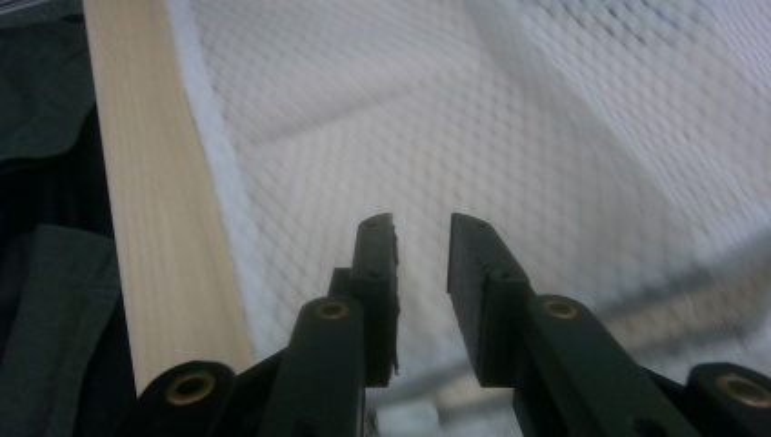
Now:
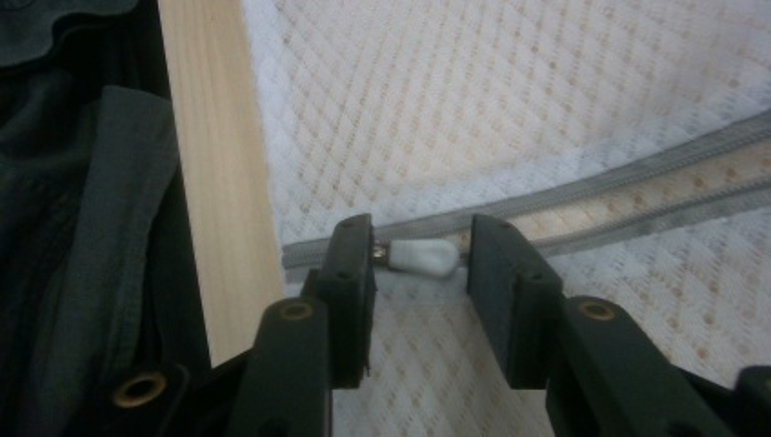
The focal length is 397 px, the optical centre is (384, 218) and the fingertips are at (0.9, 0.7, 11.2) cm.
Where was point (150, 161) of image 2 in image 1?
[87, 300]
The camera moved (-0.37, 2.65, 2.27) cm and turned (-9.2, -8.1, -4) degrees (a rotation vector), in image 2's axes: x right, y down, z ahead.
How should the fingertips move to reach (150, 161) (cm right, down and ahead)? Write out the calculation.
In image 1: (87, 300)
Lens distortion: small
Corrected for the turn = (87, 300) rotated by (9.2, 8.1, 4) degrees = (168, 214)
Parallax in y = 214 − 161 = 53 px
Pixels from centre = 214 − 218 = -4 px
Depth = (focal length × move down − pixels from centre × move ahead) / parallax = (397 × 2.65 − (-4) × 2.27) / 53 = (1052.05 − (-9.08)) / 53 = 1061.13 / 53 = 20.0 cm
Right of the camera = (x − centre x) × depth / focal length = (150 − 384) × 20.0 / 397 = -11.8 cm
Down from the camera = (y − centre y) × depth / focal length = (161 − 218) × 20.0 / 397 = -2.9 cm
From the fingertips = (right, down, depth) − fingertips = (-11.8, -2.9, 20.0) − (0.9, 0.7, 11.2) = (-12.7, -3.6, 8.8) cm
Is that point where the fingertips would close? no
